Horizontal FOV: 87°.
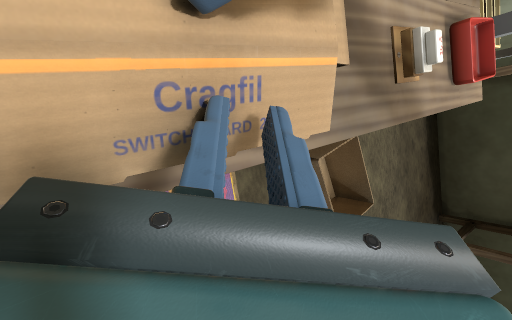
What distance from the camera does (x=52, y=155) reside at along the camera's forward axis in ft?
0.376

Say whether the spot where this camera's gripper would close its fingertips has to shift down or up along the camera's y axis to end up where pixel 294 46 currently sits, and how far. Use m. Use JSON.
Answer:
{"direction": "up", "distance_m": 0.048}

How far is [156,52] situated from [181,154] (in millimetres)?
52

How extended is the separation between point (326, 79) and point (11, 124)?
0.586ft

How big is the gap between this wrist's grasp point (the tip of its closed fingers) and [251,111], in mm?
18

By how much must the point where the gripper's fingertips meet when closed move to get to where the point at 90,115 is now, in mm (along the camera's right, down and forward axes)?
(-67, 4, -33)

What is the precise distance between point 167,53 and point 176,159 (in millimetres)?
54

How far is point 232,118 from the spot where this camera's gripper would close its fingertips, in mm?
13

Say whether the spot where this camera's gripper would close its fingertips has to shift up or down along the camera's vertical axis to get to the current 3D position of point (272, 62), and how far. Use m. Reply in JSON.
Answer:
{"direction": "up", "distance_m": 0.036}

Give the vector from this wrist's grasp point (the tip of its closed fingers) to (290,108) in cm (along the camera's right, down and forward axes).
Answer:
(2.9, -1.1, 3.5)

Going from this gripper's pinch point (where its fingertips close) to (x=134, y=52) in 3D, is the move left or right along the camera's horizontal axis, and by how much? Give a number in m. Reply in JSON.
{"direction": "left", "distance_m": 0.049}

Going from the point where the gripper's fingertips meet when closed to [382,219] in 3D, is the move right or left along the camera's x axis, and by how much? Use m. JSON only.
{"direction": "right", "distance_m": 0.040}

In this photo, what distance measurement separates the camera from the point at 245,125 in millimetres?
168

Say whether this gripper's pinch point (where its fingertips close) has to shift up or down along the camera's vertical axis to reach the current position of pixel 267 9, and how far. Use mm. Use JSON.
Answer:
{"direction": "up", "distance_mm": 65}

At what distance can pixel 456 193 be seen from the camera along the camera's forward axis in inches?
87.91

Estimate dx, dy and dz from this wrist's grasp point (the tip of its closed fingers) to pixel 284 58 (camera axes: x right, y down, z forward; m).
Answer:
(0.023, -0.040, 0.019)

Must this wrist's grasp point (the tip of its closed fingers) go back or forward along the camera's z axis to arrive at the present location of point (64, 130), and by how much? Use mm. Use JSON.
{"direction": "back", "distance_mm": 36}

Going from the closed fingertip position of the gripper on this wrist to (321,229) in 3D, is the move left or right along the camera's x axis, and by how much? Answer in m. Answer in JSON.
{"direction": "right", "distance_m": 0.021}

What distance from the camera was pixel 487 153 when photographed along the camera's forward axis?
2.006 meters

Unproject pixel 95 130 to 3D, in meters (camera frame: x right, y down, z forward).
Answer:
(-0.072, -0.013, 0.121)
